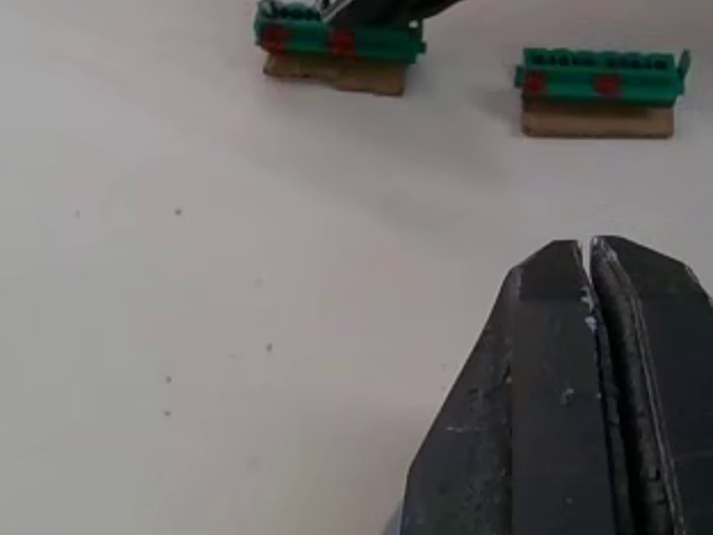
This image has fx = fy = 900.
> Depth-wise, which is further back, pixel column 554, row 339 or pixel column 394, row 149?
Pixel column 394, row 149.
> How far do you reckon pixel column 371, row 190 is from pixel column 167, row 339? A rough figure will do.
Roughly 0.07 metres.
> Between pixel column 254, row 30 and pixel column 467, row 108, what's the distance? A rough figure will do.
Roughly 0.06 metres.
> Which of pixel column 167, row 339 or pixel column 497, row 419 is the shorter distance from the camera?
Pixel column 497, row 419.
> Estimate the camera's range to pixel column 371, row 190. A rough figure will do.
Roughly 0.25 metres.
